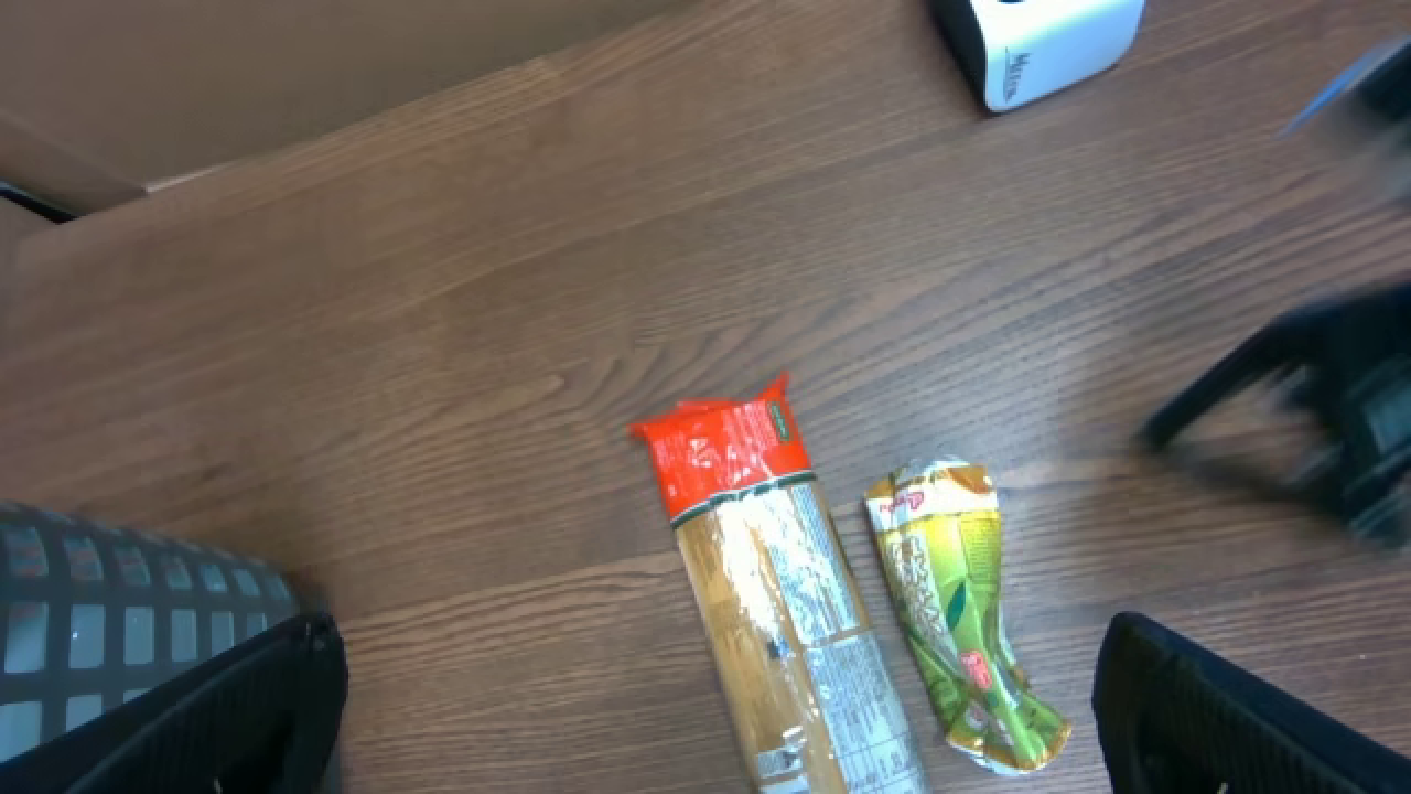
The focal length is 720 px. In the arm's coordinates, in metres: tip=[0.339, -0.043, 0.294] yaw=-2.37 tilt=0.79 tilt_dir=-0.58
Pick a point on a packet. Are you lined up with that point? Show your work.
Packet: at (805, 682)
Where the gripper would land if lowered vertically: (823, 635)
Gap right in the picture ≈ -0.008 m
Gap up in the picture ≈ -0.021 m
Picture right, in the arm's axes = (cos(yaw), sin(yaw)) = (cos(-2.37), sin(-2.37)) = (-0.717, -0.697)
Picture up, in the arm's axes = (-sin(yaw), cos(yaw)) = (0.697, -0.717)
Move = gap right * picture right + gap up * picture up = -0.008 * (-0.717, -0.697) + (-0.021) * (0.697, -0.717) = (-0.009, 0.021) m
Target = tip + move = (0.339, -0.043) + (-0.009, 0.021) = (0.330, -0.022) m
Length of the move = sqrt((-0.009)^2 + 0.021^2) = 0.023 m
Lined up (within 0.02 m)? 0.023 >= 0.02, so no
